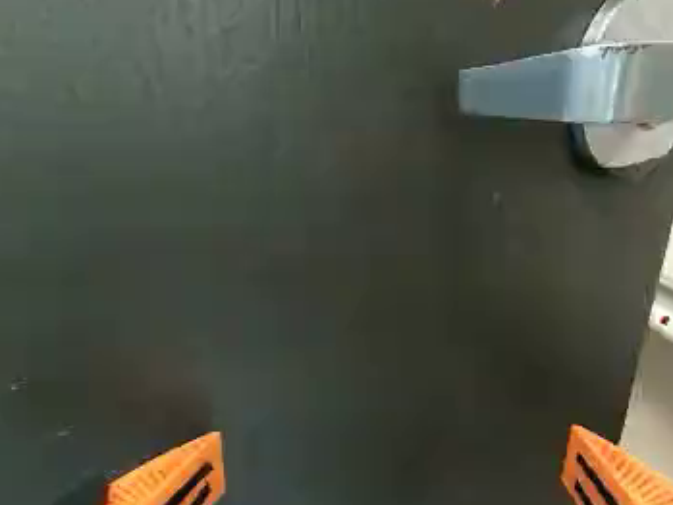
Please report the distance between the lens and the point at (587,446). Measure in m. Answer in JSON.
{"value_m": 0.147}
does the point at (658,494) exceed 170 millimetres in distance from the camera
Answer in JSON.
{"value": false}
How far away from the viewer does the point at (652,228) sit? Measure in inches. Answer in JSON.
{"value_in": 10.0}
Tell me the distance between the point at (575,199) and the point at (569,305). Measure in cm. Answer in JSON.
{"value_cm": 5.8}
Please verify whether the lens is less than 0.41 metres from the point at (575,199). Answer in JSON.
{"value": true}
